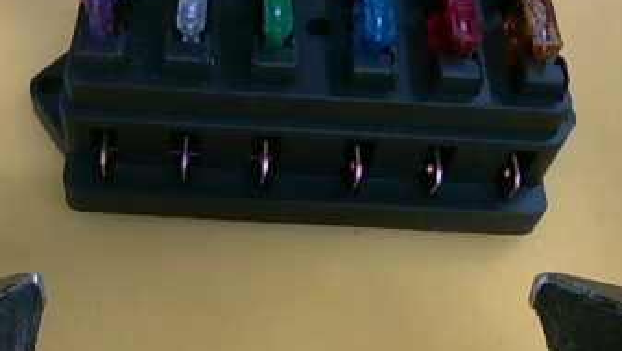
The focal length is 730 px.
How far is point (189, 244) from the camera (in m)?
0.141
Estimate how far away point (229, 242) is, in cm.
14.1
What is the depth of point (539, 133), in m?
0.131
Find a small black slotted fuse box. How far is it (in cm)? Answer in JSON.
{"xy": [358, 95], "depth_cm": 12.6}
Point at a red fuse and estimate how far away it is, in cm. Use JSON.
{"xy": [530, 24], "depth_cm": 12.8}
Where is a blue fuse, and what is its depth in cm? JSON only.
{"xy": [375, 30], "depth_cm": 12.6}
